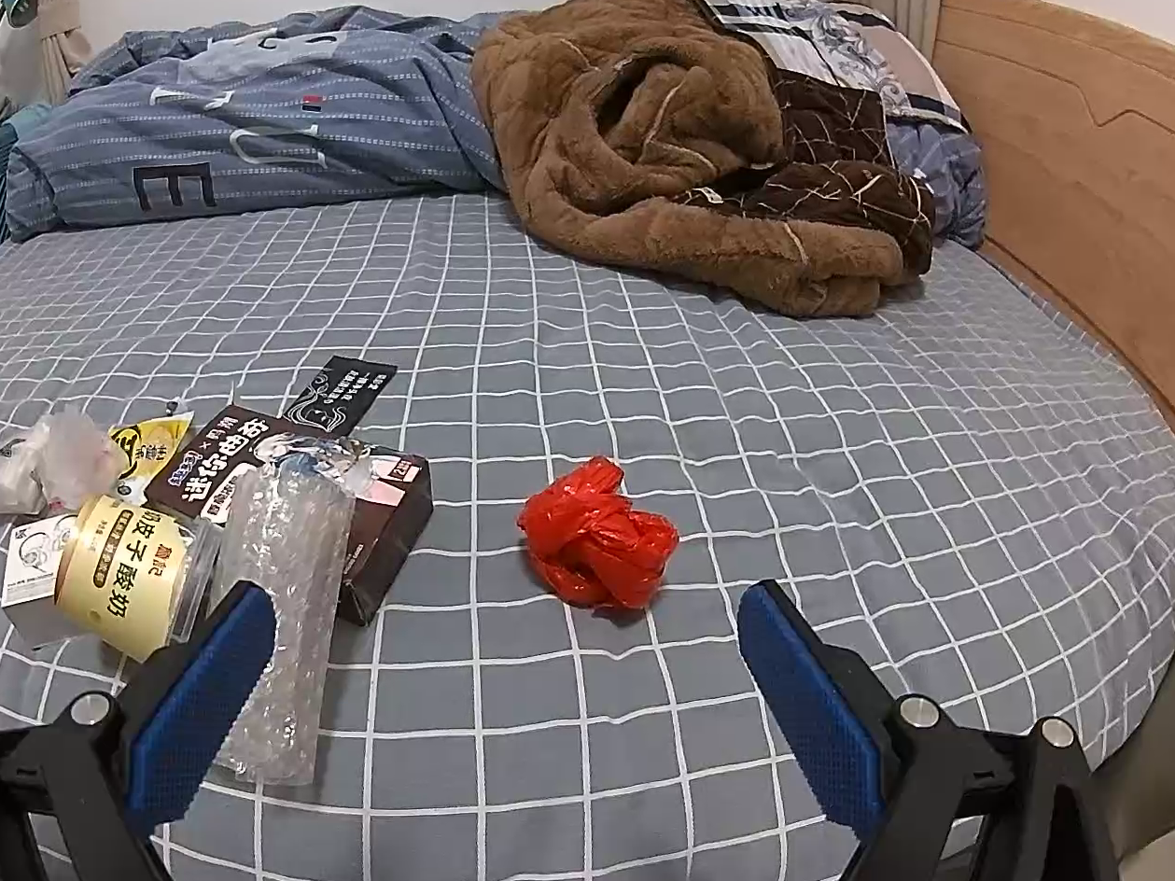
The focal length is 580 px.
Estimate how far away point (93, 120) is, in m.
0.695
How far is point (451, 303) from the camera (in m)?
0.570
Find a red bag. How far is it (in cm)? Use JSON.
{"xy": [598, 549], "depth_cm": 27.6}
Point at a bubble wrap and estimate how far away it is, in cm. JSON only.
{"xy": [287, 515], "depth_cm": 23.9}
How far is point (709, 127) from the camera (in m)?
0.643
